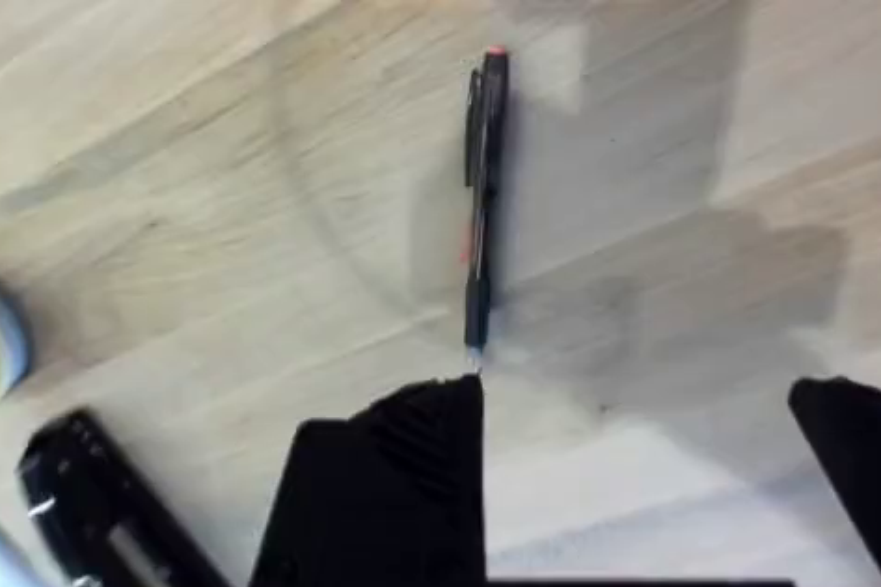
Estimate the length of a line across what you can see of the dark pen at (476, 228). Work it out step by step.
Physical size ≈ 12.9 cm
Endpoints: (467, 350), (491, 47)
Apparent size = √((491 - 467)² + (350 - 47)²) = 304 px
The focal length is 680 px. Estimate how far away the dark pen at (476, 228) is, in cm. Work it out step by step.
Depth = focal length × physical size / apparent size = 680 × 12.9 / 304 = 28.9 cm
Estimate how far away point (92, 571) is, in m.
0.359
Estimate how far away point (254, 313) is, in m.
0.334
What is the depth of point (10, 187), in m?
0.323
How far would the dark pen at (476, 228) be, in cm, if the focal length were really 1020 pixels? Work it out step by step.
Depth = focal length × physical size / apparent size = 1020 × 12.9 / 304 = 43.3 cm
